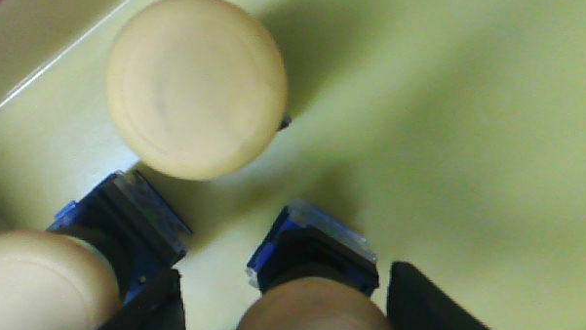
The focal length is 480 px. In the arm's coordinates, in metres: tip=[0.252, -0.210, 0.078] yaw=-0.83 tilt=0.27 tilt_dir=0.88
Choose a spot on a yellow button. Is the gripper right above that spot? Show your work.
Yellow button: pixel (196, 76)
Where the gripper would land: (295, 304)
Gap right in the picture: about -0.019 m
Gap up in the picture: about 0.053 m
Picture right, in the arm's axes = (cos(yaw), sin(yaw)) = (cos(-0.83), sin(-0.83)) = (0.675, -0.738)
Picture up, in the arm's axes = (-sin(yaw), cos(yaw)) = (0.738, 0.675)
Move = gap right * picture right + gap up * picture up = -0.019 * (0.675, -0.738) + 0.053 * (0.738, 0.675) = (0.026, 0.050) m
Goal = tip + move = (0.252, -0.210) + (0.026, 0.050) = (0.278, -0.160) m
Length of the move = sqrt(0.026^2 + 0.050^2) = 0.056 m
Lined up (within 0.02 m)? 0.056 >= 0.02, so no
